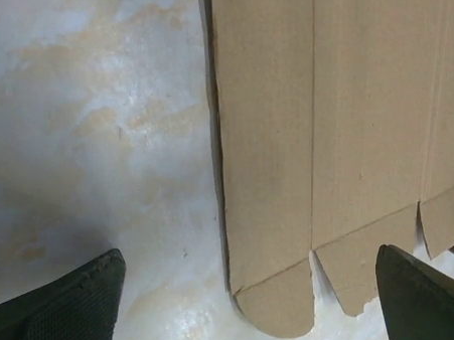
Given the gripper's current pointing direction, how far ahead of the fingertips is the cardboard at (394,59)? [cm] 11.2cm
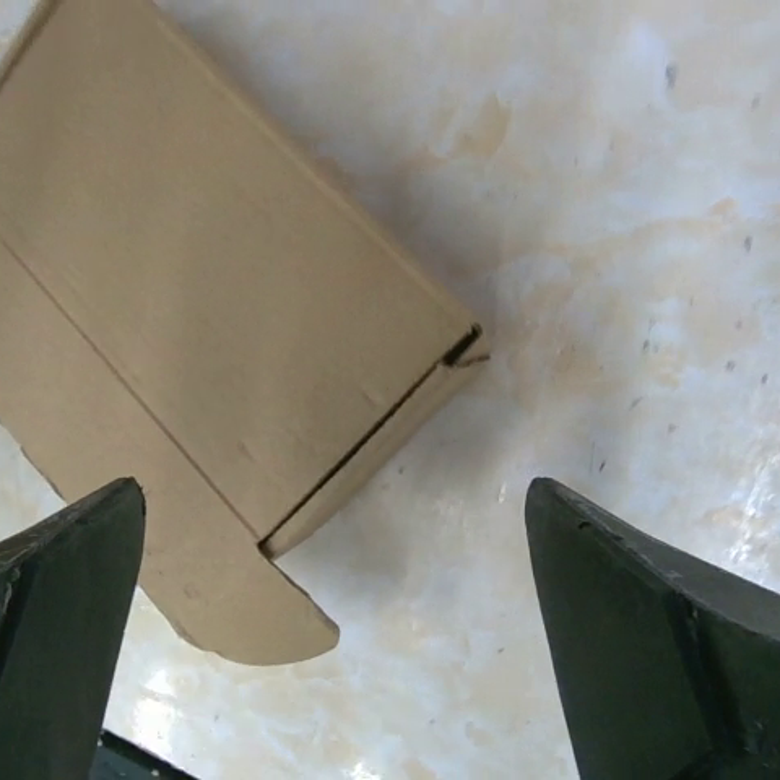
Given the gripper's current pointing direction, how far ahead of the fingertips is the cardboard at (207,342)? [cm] 7.0cm
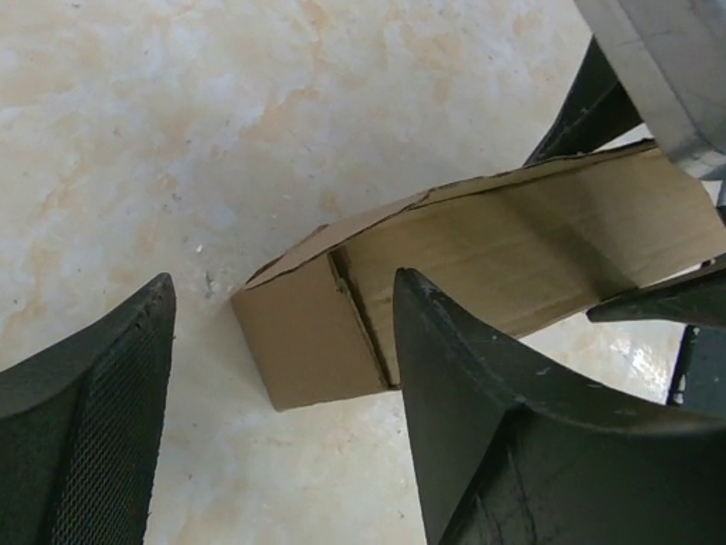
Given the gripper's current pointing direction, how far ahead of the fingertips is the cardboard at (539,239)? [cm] 4.4cm
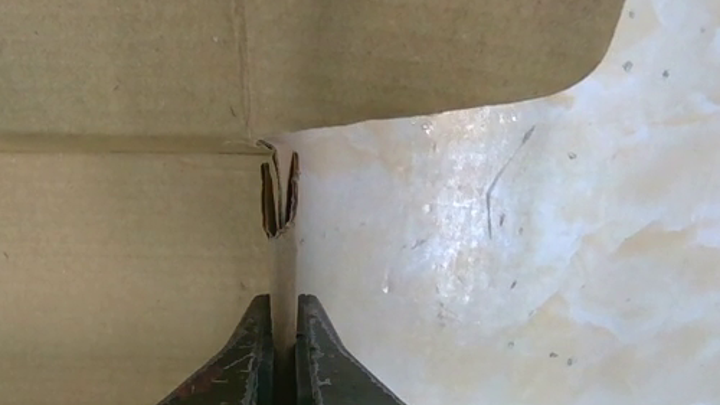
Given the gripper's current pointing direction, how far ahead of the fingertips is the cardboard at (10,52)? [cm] 4.4cm
